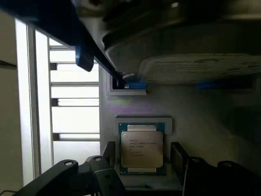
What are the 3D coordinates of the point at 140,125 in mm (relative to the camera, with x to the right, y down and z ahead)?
(10, 25, 158)

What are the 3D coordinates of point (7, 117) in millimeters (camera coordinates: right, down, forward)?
(-791, 113, 1023)

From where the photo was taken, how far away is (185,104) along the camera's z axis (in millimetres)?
167

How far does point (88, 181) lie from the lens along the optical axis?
9.5 cm

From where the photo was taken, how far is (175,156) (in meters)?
0.13

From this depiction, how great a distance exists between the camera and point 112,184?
2.93 inches

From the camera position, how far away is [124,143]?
155mm

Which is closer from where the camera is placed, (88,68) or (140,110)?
(88,68)

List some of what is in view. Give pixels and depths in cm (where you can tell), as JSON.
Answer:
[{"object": "cpu", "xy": [142, 150], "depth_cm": 15.4}, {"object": "hard drive", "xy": [195, 69]}]

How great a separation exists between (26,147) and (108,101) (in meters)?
0.10

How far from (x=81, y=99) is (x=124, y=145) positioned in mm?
68

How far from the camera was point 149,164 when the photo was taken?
0.15 m

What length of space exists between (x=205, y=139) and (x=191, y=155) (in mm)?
23

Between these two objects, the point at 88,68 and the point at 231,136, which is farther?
the point at 231,136

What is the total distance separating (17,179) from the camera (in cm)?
104.7

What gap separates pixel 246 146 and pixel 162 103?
10.1cm

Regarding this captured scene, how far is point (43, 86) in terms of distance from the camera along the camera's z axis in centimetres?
17.6

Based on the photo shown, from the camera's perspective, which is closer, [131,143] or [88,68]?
[88,68]
